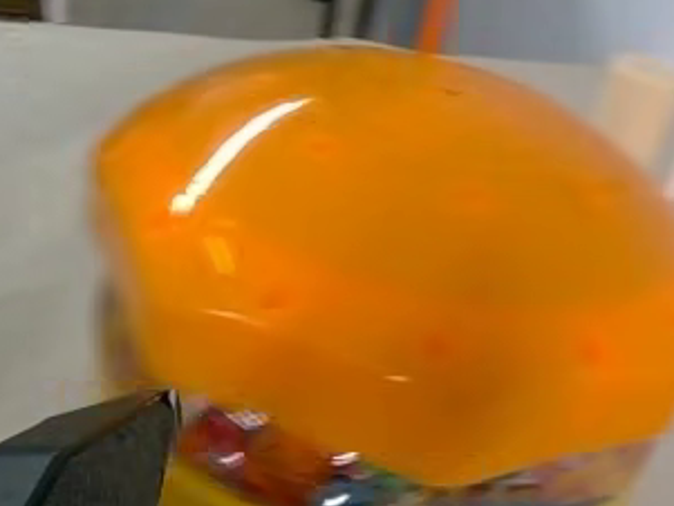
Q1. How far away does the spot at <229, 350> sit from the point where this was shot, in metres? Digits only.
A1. 0.158

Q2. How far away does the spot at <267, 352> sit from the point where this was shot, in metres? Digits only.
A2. 0.155

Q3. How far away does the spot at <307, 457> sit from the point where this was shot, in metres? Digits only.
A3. 0.162

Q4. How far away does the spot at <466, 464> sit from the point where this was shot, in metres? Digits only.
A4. 0.154

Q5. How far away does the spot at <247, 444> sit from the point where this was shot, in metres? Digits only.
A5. 0.165

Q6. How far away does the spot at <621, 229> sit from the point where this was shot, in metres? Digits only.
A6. 0.173

